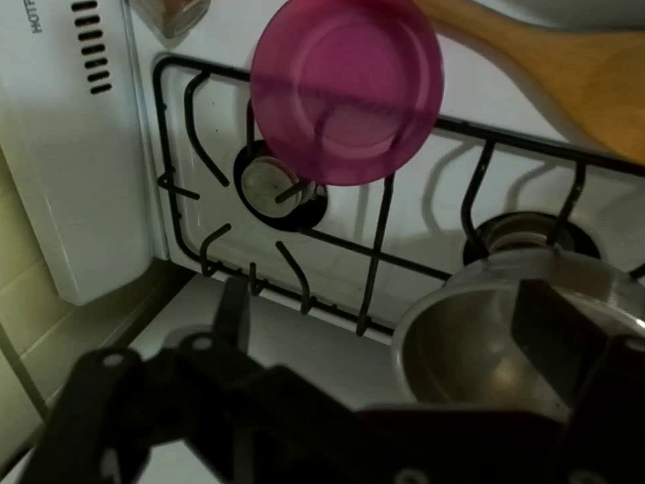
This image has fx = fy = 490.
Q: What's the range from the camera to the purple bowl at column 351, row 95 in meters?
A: 0.360
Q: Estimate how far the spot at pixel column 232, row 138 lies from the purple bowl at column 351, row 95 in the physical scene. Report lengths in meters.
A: 0.124
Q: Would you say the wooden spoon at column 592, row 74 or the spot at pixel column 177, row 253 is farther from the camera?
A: spot at pixel column 177, row 253
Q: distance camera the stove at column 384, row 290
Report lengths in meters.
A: 0.462
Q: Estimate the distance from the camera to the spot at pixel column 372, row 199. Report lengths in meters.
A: 0.409
